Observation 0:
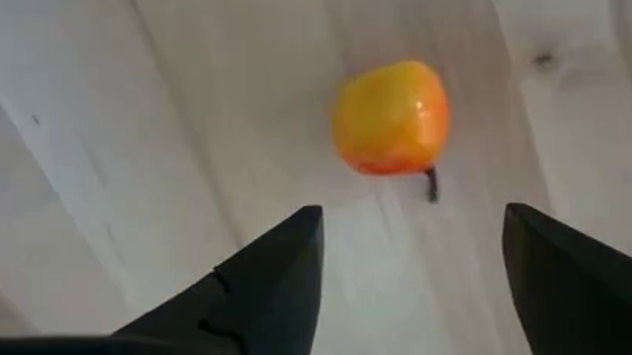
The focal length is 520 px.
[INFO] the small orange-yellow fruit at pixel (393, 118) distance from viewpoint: 4.8 inches
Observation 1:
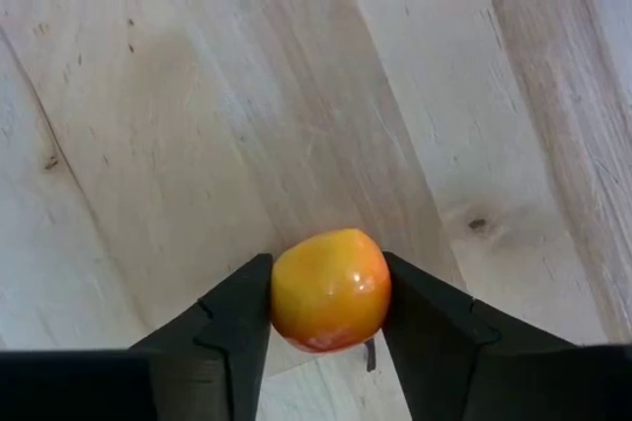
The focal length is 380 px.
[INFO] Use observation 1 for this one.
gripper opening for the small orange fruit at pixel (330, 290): 1.1 inches
